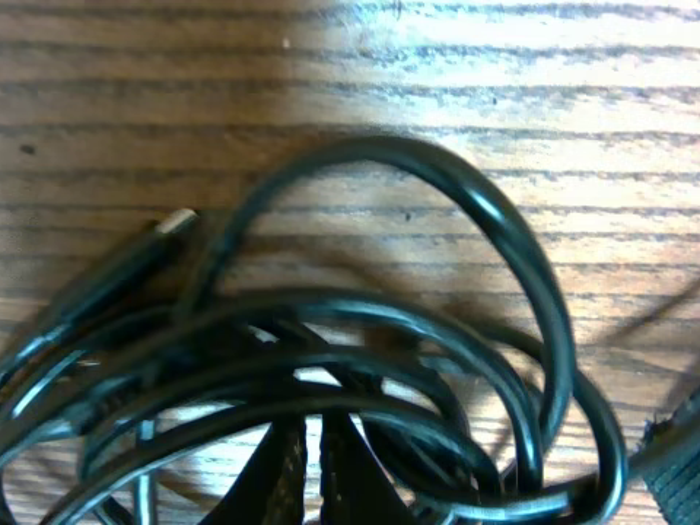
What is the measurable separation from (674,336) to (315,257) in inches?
3.54

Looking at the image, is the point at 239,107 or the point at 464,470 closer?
the point at 239,107

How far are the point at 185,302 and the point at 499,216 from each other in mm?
63

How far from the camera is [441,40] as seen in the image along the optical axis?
0.267 feet

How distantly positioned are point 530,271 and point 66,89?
0.092m

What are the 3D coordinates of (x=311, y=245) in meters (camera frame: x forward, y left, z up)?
(0.094, 0.008, 0.003)

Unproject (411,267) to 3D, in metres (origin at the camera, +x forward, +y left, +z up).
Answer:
(0.100, -0.013, -0.001)

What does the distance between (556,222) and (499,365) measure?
1.25 inches

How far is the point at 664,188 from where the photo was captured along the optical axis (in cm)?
10.0

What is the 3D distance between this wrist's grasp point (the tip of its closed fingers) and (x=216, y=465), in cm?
3.8

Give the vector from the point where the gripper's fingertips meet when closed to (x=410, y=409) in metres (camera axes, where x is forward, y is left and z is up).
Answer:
(0.002, -0.019, 0.004)

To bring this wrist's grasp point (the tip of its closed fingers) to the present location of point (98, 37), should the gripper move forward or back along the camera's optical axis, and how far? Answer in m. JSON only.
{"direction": "back", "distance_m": 0.022}

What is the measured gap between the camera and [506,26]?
0.082 m

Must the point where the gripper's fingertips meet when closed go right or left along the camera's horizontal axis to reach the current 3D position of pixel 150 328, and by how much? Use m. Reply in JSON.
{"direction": "left", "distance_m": 0.032}

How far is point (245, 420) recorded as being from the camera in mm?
91

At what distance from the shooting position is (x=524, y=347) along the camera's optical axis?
109 millimetres

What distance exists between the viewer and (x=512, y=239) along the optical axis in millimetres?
95

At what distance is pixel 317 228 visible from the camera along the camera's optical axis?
3.65 inches

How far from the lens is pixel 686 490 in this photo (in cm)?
9.8

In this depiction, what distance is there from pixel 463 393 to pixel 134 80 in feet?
0.309

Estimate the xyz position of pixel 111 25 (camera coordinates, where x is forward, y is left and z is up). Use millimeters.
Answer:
(73, 38, 38)

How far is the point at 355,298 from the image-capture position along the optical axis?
0.311 ft

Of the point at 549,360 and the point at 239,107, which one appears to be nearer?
the point at 239,107
